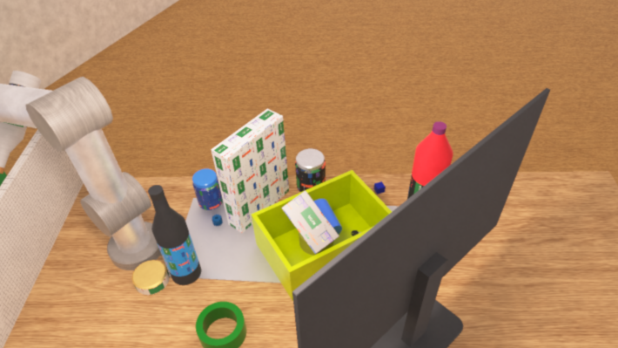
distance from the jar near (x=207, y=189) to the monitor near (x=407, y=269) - 658 mm
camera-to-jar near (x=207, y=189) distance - 1275 mm
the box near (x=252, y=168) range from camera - 1183 mm
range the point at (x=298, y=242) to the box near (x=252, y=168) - 231 mm
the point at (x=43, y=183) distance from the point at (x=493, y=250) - 1184 mm
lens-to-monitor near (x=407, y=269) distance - 807 mm
